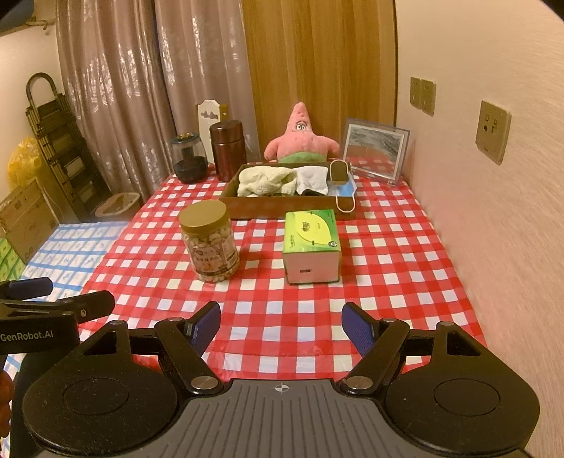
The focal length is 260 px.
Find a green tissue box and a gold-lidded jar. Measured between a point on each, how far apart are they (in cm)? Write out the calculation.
Green tissue box: at (312, 247), depth ≈ 43.3 cm
Gold-lidded jar: at (208, 243), depth ≈ 45.7 cm
Offset in the image plane ≈ 18.1 cm
Depth offset = 45.7 - 43.3 = 2.4 cm
Total distance = sqrt(offset in the image plane^2 + depth offset^2) = sqrt(18.1^2 + 2.4^2) = 18.3 cm
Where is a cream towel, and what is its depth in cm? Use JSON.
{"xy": [263, 181], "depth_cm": 65.9}
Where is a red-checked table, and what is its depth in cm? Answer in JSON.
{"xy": [388, 254], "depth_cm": 52.2}
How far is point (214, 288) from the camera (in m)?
0.497
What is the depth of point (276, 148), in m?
0.811
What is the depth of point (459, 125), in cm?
40.5
